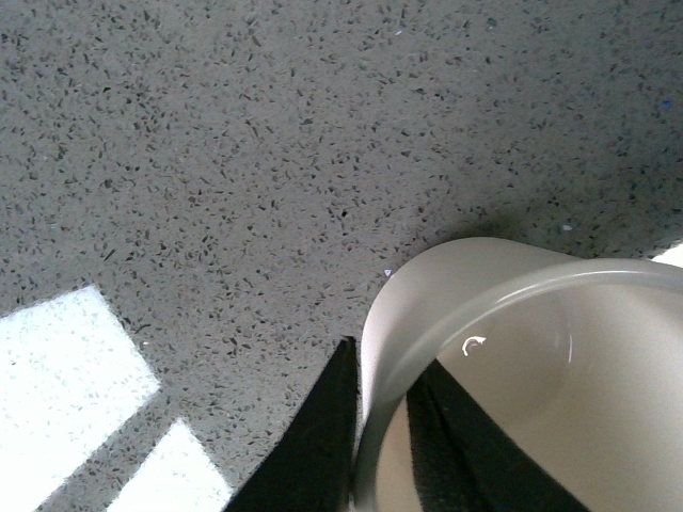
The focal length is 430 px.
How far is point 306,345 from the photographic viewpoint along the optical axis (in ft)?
0.553

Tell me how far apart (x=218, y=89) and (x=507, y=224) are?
11.9cm

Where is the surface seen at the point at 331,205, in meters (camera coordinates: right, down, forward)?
(-0.004, -0.021, 0.160)

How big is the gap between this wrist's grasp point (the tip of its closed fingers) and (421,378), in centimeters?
2.0

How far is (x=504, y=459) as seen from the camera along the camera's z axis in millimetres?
64

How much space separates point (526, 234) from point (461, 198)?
2.9 cm

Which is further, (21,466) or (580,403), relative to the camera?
(21,466)

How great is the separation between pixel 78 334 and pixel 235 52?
12.5 centimetres

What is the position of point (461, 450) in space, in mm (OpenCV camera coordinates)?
(19, 29, 66)

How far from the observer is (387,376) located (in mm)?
80

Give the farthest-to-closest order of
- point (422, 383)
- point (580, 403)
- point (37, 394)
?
point (37, 394) > point (580, 403) > point (422, 383)

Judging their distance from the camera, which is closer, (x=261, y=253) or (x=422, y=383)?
(x=422, y=383)

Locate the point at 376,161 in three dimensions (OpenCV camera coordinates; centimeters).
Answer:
(1.3, -3.7, 15.8)

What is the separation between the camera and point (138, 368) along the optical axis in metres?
0.171

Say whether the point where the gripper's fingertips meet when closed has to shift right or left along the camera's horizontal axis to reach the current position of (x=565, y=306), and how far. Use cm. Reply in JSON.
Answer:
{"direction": "right", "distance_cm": 7.4}

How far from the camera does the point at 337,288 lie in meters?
0.165

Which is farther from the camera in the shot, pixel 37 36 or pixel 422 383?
pixel 37 36

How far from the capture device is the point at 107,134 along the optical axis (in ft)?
0.515

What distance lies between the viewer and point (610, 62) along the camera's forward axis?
0.153m

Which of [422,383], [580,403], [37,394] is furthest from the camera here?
[37,394]

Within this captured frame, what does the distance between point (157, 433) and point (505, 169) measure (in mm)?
174

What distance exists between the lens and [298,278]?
6.48 inches

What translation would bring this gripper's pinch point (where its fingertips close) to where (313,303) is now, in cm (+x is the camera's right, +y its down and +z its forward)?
(-2.0, -0.5, 6.4)

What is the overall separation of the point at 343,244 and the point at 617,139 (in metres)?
0.109

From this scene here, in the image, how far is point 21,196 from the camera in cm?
16.1

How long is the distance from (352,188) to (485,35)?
7.2 centimetres

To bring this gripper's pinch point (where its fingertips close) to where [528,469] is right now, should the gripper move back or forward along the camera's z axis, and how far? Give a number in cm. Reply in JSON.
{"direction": "back", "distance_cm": 3.9}
